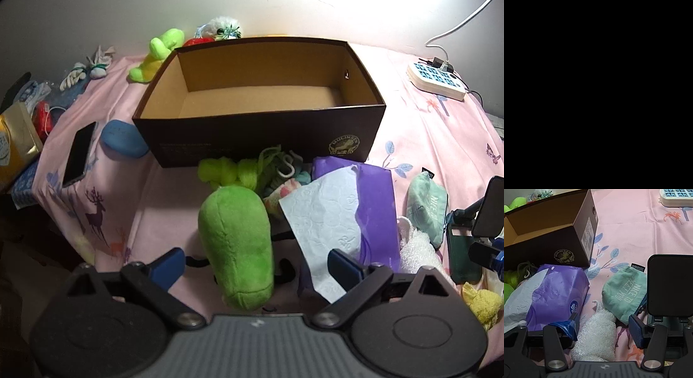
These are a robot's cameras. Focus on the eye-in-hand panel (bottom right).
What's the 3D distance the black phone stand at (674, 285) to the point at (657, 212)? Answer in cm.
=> Somewhere around 32.9 centimetres.
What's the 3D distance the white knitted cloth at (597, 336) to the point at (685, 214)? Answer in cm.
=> Somewhere around 41.7 centimetres.
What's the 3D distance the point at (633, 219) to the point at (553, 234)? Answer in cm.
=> Somewhere around 24.9 centimetres.
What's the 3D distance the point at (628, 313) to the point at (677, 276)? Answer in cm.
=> Somewhere around 10.6 centimetres.
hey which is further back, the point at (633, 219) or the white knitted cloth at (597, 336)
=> The point at (633, 219) is the farther one.
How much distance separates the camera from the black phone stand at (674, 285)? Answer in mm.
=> Its depth is about 185 millimetres.
